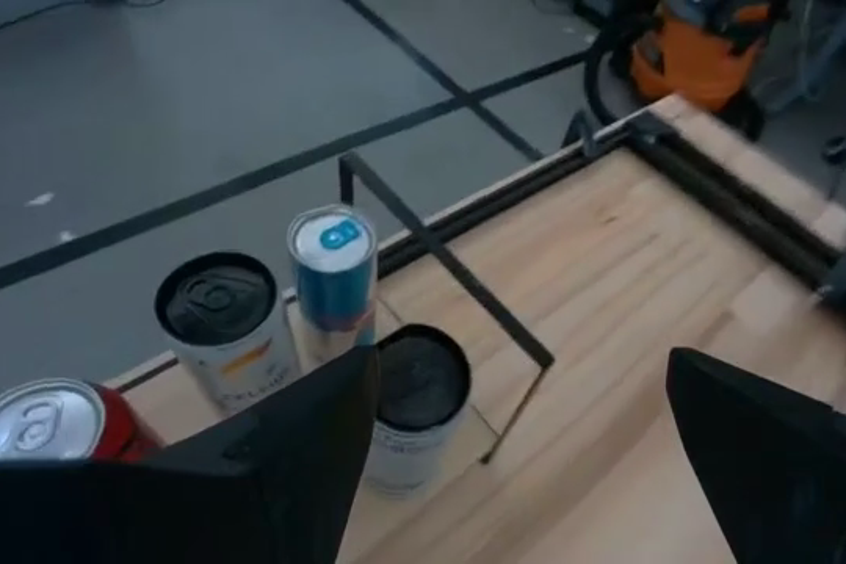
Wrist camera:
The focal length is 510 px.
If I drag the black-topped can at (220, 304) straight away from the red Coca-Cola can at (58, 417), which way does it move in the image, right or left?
right
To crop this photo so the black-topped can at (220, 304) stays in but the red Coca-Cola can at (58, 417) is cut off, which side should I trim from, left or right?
left
